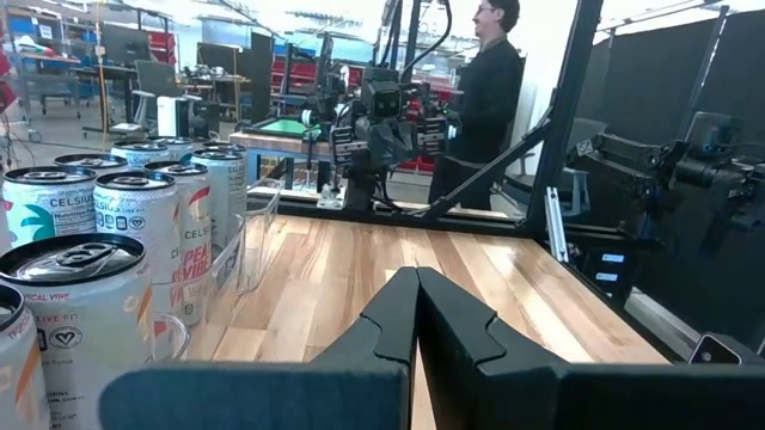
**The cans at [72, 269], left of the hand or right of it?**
left

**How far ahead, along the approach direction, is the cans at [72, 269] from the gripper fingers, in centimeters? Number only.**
6

